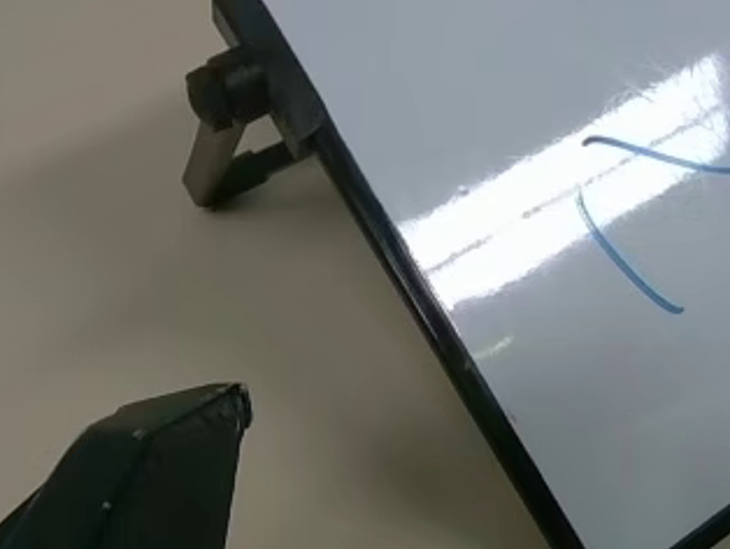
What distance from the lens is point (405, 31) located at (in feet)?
0.626

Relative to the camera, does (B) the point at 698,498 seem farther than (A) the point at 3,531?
Yes

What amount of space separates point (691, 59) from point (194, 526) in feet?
0.522

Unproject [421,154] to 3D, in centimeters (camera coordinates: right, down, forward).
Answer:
(1.2, -2.4, 18.5)

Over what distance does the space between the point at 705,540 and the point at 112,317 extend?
0.160 meters

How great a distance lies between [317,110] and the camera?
182 mm

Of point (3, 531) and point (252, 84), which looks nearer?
point (3, 531)

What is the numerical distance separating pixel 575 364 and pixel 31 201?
0.609 feet

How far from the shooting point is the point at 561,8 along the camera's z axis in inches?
7.77

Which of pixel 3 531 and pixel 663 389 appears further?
pixel 663 389

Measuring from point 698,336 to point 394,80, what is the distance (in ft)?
0.265

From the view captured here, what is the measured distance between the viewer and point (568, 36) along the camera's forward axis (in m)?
0.196

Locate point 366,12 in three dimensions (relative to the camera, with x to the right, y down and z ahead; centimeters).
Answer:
(0.1, -5.3, 19.1)

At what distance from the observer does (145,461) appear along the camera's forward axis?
76 mm

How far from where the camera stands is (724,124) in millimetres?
196

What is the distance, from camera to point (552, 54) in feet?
0.637

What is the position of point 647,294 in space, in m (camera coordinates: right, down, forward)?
(0.058, 0.004, 0.183)

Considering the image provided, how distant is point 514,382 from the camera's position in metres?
0.175

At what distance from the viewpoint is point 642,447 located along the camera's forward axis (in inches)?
6.87

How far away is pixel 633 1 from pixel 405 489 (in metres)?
0.118

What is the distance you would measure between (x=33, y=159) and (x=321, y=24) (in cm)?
15.3
